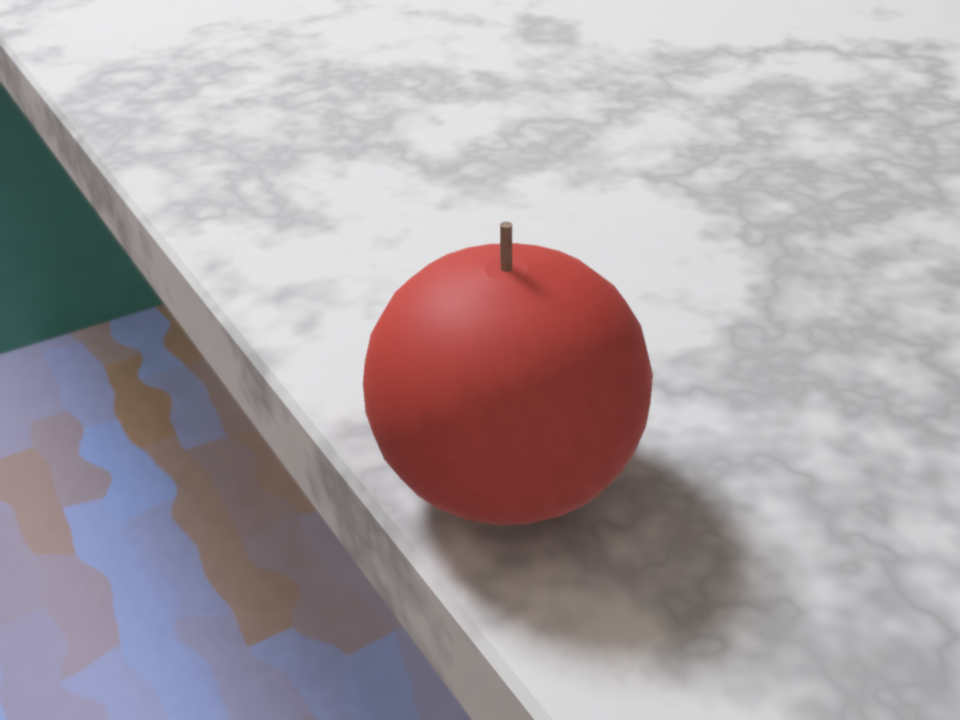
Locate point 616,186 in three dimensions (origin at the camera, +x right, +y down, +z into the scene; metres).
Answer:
(0.045, -0.057, 0.393)

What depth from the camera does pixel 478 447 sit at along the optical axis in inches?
9.05

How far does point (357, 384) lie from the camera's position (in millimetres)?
306

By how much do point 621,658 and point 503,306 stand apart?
7.2 centimetres

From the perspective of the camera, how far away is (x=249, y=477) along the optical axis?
4.647 feet

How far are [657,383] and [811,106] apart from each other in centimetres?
18.7

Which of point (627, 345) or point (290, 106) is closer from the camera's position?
point (627, 345)

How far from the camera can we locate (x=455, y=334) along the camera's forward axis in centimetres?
23.1

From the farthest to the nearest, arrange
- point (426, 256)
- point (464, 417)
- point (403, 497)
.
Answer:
point (426, 256)
point (403, 497)
point (464, 417)

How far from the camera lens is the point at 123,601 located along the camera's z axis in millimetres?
1258

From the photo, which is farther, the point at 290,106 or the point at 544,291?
the point at 290,106

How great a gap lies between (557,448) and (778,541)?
0.060 metres

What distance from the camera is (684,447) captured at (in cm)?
28.3

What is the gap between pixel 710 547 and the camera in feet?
0.840

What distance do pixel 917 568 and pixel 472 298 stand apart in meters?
0.110

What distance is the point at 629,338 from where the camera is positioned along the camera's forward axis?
9.49 inches

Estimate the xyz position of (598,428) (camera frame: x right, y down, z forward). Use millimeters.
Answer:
(23, 13, 234)

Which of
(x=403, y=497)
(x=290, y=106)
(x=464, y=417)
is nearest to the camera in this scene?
(x=464, y=417)

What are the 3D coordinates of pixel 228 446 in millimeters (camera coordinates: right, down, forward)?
(-309, 106, 1464)

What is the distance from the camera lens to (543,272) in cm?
24.1

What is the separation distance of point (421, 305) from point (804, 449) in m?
0.103

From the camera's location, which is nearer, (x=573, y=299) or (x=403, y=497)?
(x=573, y=299)

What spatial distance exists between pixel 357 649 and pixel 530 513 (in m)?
1.001
